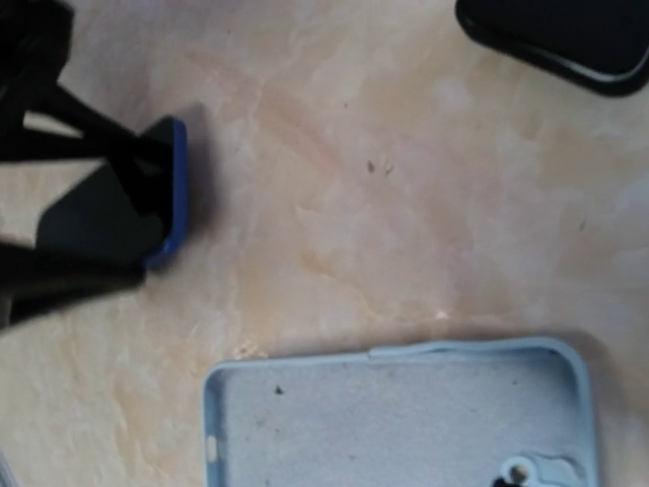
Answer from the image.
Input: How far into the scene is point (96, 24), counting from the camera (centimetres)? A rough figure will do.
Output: 33 centimetres
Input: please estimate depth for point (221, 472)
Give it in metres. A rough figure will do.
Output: 0.21 metres
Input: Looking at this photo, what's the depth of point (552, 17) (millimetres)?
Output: 161 millimetres
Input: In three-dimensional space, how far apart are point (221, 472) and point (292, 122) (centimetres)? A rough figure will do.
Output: 16 centimetres
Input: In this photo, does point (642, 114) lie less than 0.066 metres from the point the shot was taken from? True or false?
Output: false
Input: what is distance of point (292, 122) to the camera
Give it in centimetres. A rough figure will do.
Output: 22 centimetres
